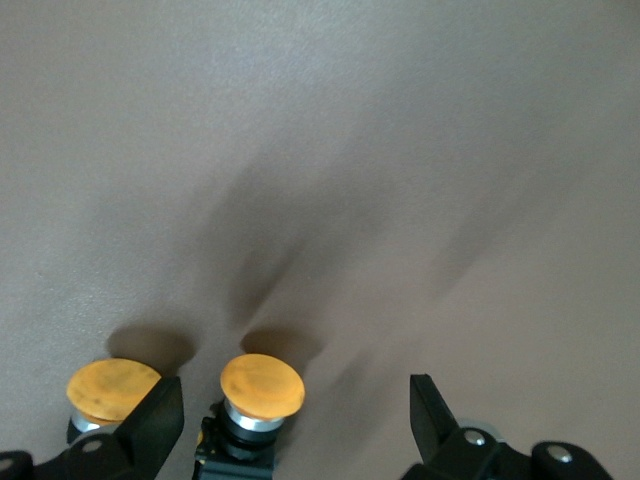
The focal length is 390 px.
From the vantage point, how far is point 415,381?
0.140 metres

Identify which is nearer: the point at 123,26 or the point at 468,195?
the point at 123,26

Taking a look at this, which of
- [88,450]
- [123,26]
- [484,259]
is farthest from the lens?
[484,259]

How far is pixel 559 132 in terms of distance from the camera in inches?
7.22

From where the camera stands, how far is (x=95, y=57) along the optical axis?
148 mm

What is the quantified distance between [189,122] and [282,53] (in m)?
0.047

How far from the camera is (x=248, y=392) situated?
16.1 centimetres

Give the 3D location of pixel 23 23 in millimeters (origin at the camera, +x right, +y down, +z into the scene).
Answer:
(-110, -81, 142)

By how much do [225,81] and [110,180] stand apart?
6.3 centimetres

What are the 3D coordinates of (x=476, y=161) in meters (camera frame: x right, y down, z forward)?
(0.072, -0.038, 0.181)

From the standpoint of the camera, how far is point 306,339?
0.625 feet

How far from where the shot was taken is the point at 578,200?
0.636 feet

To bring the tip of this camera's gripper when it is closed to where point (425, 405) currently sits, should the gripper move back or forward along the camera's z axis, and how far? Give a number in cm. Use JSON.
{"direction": "back", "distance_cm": 4.0}

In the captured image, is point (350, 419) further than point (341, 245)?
Yes

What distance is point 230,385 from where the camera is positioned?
0.531 ft

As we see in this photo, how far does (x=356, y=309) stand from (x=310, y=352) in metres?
0.032

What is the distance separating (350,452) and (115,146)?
0.630 ft

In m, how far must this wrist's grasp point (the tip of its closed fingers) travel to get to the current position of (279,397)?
0.010

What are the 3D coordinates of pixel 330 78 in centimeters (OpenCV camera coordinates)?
(0.3, -6.9, 16.3)

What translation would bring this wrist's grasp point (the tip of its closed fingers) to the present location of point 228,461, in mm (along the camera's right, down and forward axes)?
(-30, 35, 2)

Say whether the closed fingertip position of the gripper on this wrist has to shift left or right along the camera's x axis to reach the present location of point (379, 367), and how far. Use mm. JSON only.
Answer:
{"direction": "right", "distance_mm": 40}

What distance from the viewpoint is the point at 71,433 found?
157mm

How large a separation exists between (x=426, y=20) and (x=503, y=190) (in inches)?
3.34

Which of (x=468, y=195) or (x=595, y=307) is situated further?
(x=595, y=307)

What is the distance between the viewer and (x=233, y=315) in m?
0.182

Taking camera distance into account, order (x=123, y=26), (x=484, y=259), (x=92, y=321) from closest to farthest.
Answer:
(x=123, y=26)
(x=92, y=321)
(x=484, y=259)

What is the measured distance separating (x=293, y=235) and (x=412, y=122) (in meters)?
0.073
